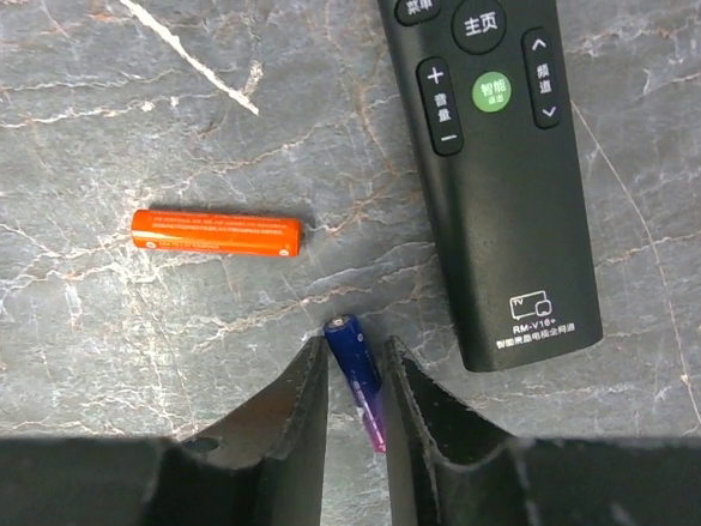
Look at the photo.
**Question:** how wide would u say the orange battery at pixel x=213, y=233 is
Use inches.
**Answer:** about 0.4 inches

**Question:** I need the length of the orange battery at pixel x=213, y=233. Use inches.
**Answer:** about 1.7 inches

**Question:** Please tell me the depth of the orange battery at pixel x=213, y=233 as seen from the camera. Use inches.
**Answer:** about 5.2 inches

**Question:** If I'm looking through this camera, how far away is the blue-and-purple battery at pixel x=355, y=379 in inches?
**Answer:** about 5.9 inches

